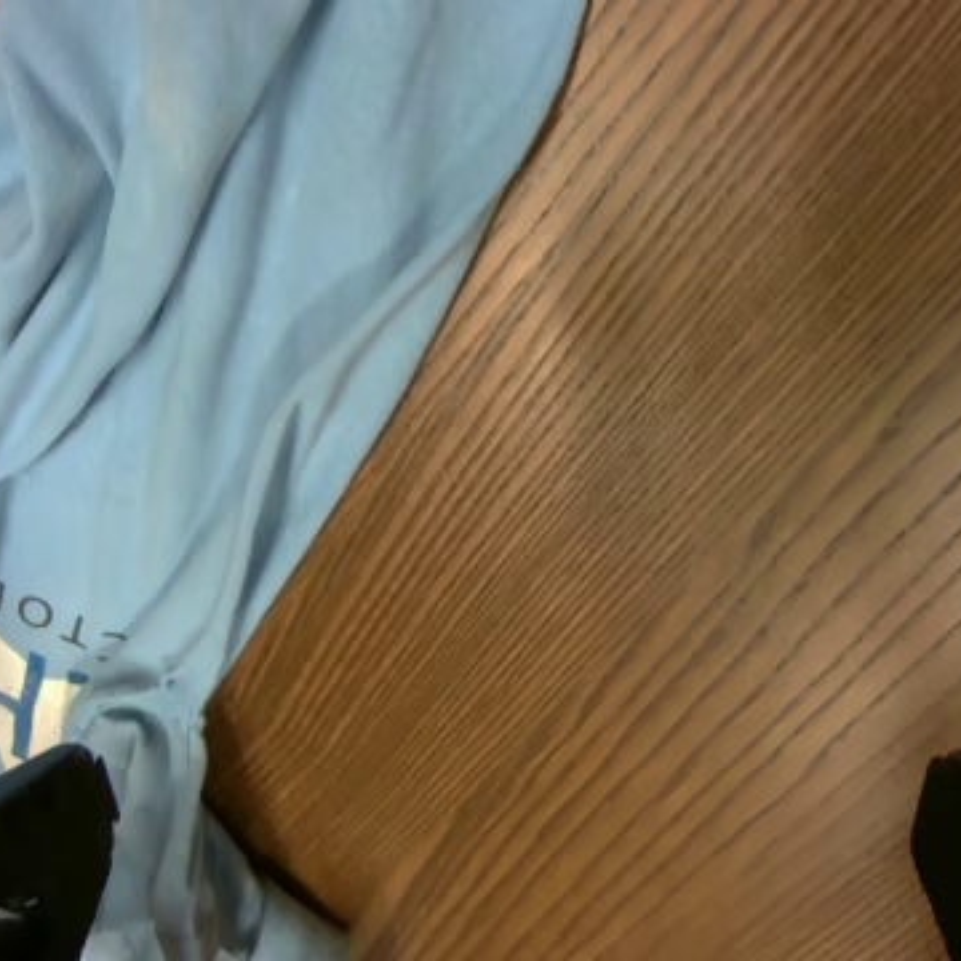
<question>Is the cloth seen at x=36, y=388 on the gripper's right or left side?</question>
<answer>Left</answer>
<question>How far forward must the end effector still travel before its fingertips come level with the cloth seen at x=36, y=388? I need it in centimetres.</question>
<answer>Roughly 19.1 cm</answer>
